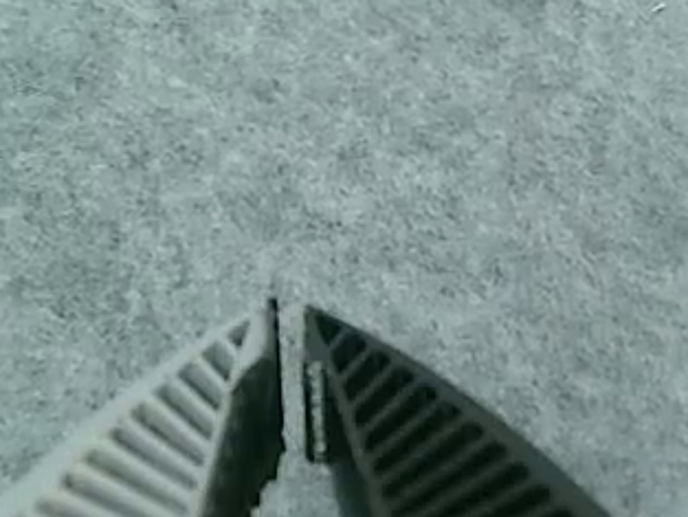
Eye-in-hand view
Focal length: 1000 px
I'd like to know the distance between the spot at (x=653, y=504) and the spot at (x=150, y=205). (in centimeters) Roughly 11.7 centimeters.
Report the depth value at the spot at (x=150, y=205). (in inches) Approximately 7.6 inches.
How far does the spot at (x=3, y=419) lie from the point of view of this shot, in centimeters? Roughly 17.7 centimeters from the viewpoint.
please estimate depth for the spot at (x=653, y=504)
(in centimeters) It's roughly 20.5 centimeters from the lens.
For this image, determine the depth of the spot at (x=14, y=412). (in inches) Close to 7.0 inches.
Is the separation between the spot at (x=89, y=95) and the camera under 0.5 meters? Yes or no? Yes.
